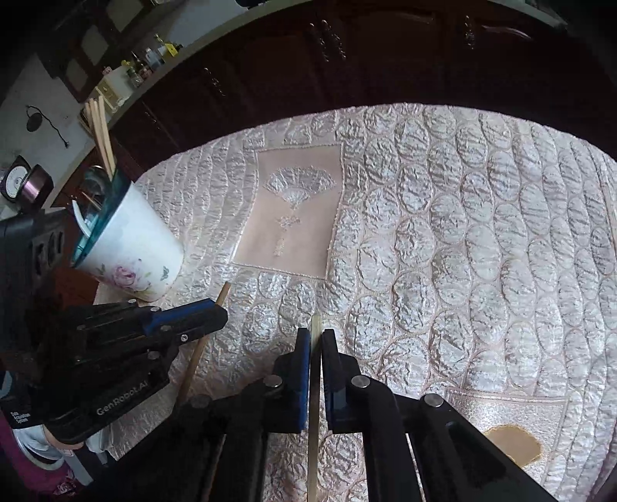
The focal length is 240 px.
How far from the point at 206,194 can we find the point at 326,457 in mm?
301

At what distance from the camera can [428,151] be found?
16.4 cm

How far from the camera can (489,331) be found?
0.384ft

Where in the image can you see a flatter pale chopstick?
[316,326]

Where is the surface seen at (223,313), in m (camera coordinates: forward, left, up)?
(0.161, 0.064, -0.030)

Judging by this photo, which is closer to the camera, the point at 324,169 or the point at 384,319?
the point at 384,319

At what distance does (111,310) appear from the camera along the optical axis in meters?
0.129

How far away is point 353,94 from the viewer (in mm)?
590

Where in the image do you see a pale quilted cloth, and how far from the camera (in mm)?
(444, 239), 157 mm

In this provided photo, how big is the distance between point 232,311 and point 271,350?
0.170ft

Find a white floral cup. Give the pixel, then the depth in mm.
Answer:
[135,255], 186 mm

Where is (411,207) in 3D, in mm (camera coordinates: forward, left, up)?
(174, -80, 52)

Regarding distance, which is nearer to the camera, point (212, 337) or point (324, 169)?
point (212, 337)

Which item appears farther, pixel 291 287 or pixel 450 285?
pixel 291 287

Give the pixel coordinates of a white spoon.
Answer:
(79, 218)

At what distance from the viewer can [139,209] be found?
0.186m

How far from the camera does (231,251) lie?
22.2 cm

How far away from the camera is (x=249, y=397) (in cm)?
7.0

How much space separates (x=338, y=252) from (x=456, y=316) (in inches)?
3.85

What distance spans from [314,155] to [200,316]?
0.174 metres

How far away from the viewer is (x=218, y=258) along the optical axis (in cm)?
22.4

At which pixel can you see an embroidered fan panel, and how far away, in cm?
(297, 209), 21.7 cm
